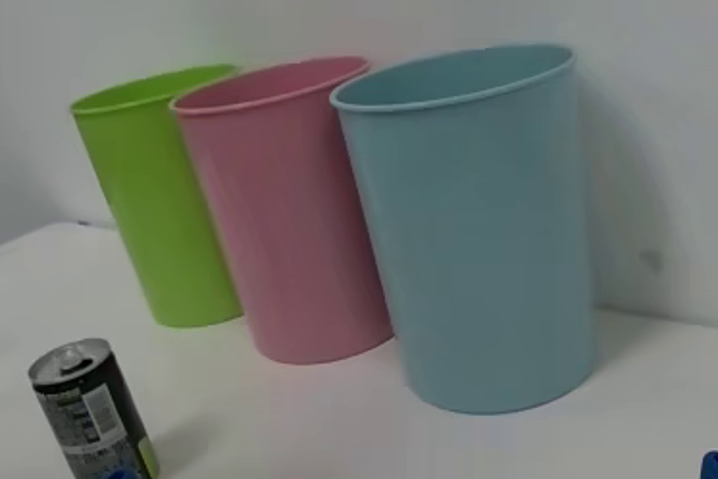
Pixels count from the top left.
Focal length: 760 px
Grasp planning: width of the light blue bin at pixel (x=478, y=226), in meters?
About 0.143 m.
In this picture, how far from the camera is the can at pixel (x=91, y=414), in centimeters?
About 47.8 cm.
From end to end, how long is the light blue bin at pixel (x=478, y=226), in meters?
About 0.264 m.
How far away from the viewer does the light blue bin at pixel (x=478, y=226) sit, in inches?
About 18.3 in.
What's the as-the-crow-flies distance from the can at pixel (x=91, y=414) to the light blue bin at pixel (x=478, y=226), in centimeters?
About 27.1 cm.
